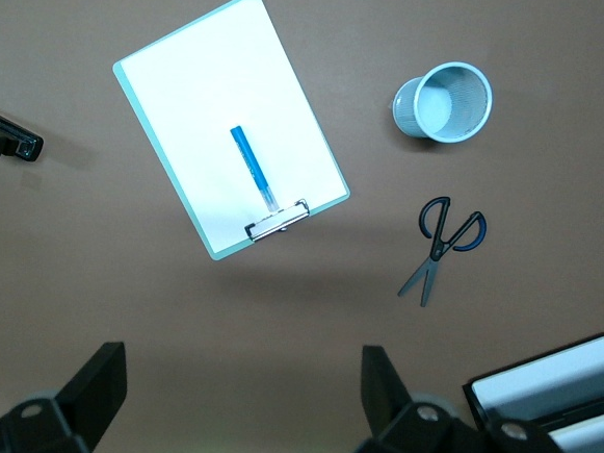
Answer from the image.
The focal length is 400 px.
Input: How far is the blue marker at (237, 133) from my fingertips?
Output: 42.3 centimeters.
